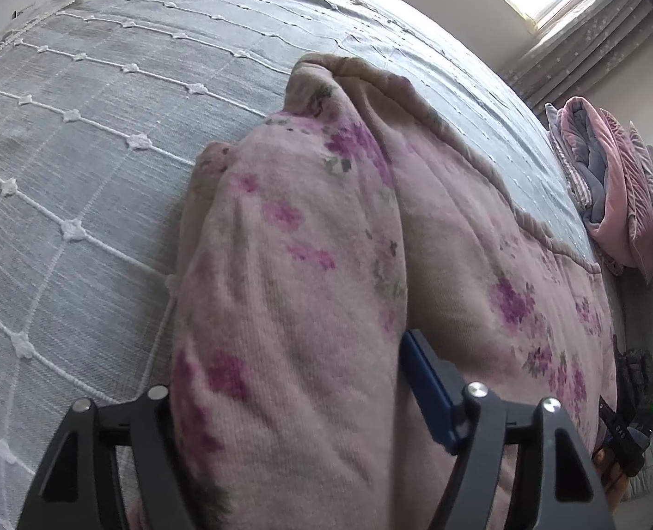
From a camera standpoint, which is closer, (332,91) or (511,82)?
(332,91)

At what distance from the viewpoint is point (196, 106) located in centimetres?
16.2

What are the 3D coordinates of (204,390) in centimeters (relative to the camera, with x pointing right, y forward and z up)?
(-3.2, 6.4, -3.3)

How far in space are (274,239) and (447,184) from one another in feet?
0.362

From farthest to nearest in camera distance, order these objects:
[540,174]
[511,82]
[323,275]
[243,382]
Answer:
[511,82] → [540,174] → [323,275] → [243,382]

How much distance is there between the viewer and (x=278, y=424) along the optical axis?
0.203 ft

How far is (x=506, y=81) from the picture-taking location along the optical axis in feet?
4.656

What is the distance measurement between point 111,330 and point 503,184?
0.277 m

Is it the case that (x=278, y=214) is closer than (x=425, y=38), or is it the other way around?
(x=278, y=214)

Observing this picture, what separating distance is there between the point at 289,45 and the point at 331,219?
0.266 meters

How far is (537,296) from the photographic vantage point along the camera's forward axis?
0.145 m

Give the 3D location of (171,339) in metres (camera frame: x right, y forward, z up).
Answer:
(-0.071, 0.114, -0.035)

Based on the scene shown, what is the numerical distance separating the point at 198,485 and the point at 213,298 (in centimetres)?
5.4

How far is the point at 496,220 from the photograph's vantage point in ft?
0.527

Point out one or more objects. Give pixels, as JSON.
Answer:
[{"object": "grey bedspread", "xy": [73, 166]}]

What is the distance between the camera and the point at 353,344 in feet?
0.271

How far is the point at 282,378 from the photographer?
2.70 inches

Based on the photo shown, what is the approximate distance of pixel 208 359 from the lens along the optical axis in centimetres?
6.8
